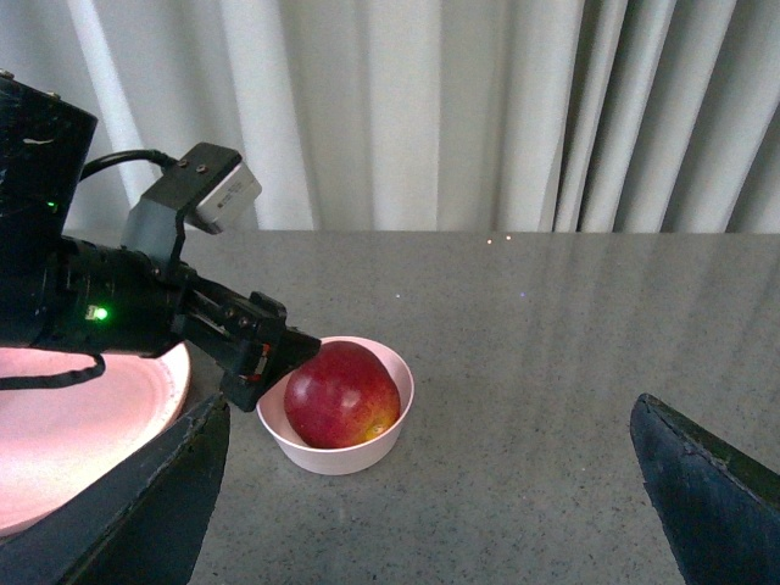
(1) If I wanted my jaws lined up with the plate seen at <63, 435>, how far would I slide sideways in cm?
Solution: Left 27.4 centimeters.
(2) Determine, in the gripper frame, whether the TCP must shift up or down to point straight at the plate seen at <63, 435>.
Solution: Down.
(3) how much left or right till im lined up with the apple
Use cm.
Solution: Left 4.2 centimeters.
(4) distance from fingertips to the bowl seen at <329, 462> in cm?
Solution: 27.3 centimeters.
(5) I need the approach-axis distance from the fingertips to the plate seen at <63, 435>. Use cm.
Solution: 20.5 centimeters.
